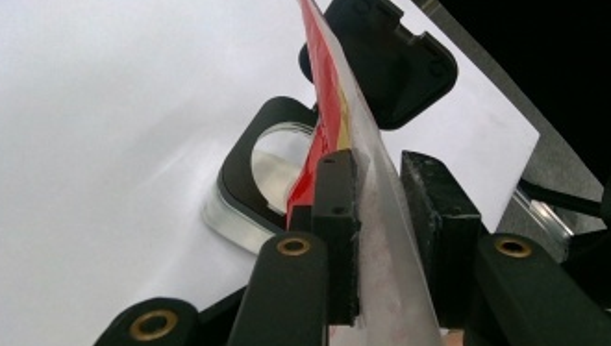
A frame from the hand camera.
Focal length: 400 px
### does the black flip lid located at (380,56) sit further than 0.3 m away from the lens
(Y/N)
N

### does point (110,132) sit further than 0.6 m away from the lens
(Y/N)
N

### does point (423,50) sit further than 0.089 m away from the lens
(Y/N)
Y

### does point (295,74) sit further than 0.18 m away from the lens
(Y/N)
Y

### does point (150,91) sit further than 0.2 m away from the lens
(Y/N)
Y

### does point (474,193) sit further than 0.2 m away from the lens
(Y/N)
Y

